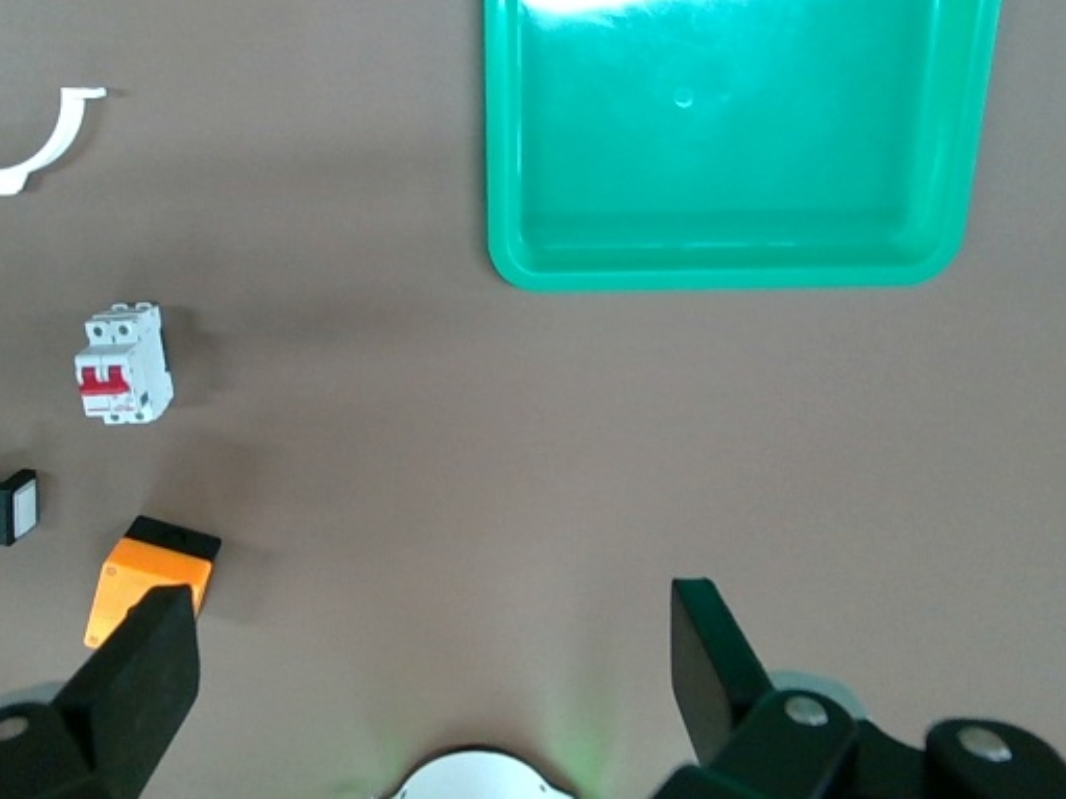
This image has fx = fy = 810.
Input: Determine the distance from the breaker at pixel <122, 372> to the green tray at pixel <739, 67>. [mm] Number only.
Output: 467
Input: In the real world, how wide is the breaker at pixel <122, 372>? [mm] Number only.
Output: 63
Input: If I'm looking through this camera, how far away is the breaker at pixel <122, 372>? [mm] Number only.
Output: 540
